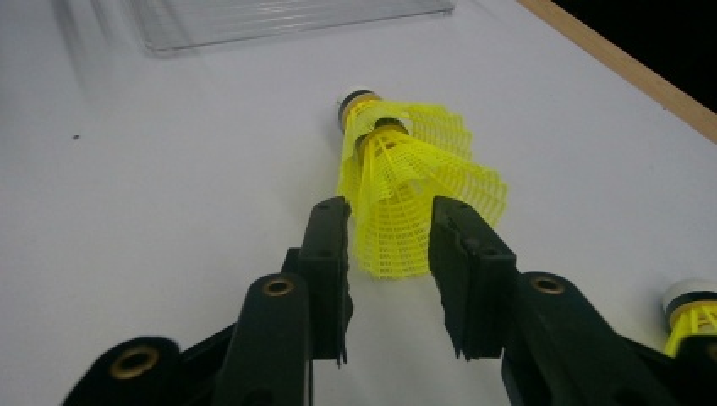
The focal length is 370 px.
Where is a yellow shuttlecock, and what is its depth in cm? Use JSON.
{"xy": [406, 164], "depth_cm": 14.6}
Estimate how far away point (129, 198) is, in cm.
16.6
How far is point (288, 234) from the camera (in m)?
0.170
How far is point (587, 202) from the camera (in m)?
0.216
